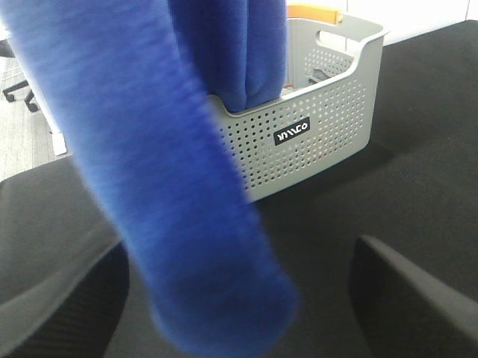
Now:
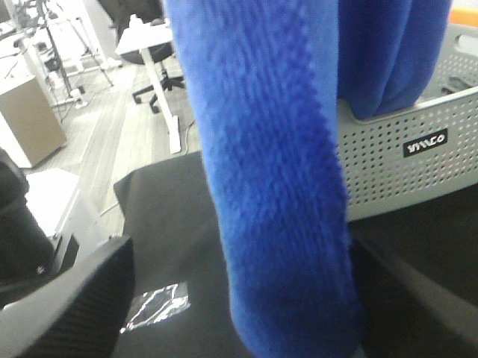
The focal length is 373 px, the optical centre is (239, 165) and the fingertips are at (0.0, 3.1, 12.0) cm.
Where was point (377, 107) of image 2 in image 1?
[245, 101]
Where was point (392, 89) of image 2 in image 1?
[253, 86]
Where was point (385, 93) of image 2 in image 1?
[248, 89]
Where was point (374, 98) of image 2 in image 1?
[240, 94]
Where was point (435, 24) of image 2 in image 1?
[274, 28]
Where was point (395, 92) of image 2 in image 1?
[256, 88]
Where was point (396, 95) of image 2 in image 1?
[258, 91]
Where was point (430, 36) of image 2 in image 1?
[273, 38]
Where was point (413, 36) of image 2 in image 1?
[258, 39]
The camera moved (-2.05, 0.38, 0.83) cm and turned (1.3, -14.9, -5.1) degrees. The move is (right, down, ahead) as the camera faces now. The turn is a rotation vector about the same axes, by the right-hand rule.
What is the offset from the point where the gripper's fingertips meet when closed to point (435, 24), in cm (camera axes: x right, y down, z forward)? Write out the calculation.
Same point in image 1: (274, 28)
Lens distortion: too large to triangulate
Depth ≈ 23.7 cm
Right of the camera ≈ 12.3 cm
Down from the camera ≈ -8.9 cm
From the fingertips = (right, down, depth) - fingertips = (12.3, -8.9, 23.7) - (0.0, 3.1, 12.0) = (12.3, -12.0, 11.7) cm
Would closing now pinch that exact spot? no
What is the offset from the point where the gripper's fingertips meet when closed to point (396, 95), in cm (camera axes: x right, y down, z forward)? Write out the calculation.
Same point in image 1: (258, 91)
Lens distortion: small, but the parallax is too slight for a reliable depth
Depth ≈ 32.0 cm
Right of the camera = (x - centre x) × depth / focal length = (396 - 239) × 32.0 / 373 = 13.5 cm
Down from the camera = (y - centre y) × depth / focal length = (95 - 165) × 32.0 / 373 = -6.0 cm
From the fingertips = (right, down, depth) - fingertips = (13.5, -6.0, 32.0) - (0.0, 3.1, 12.0) = (13.5, -9.1, 20.0) cm
Would closing now pinch that exact spot? no
